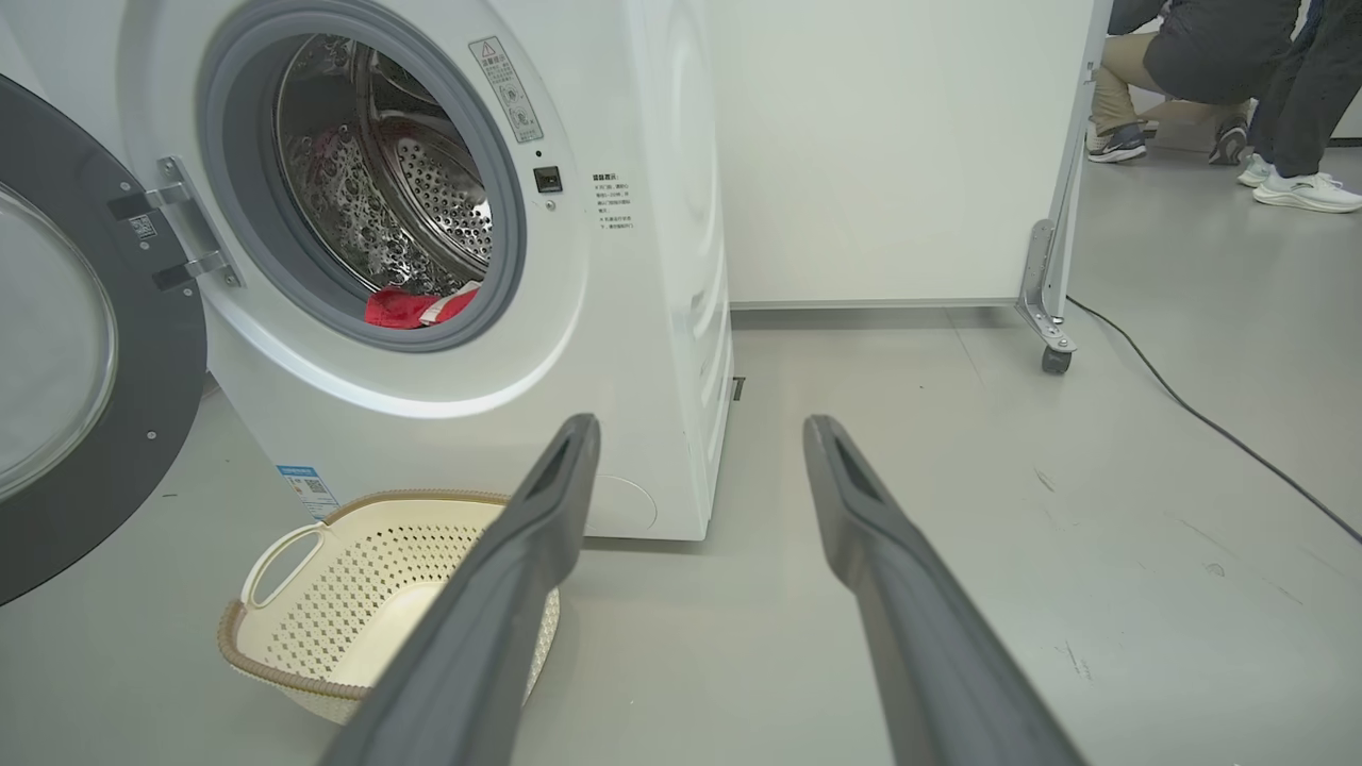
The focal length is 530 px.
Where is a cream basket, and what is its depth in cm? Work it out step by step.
Location: (314, 639)
Opposite edges: (270, 684), (412, 491)
Size in the image = sqrt((412 - 270)^2 + (684 - 491)^2) = 240 px
True size ≈ 21.1 cm
Depth = focal length * true size / size in the image = 530 * 21.1 / 240 = 46.6 cm
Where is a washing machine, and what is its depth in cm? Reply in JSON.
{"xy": [285, 161], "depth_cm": 51.0}
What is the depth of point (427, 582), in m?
0.597
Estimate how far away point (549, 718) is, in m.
0.466
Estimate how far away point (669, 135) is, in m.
0.416
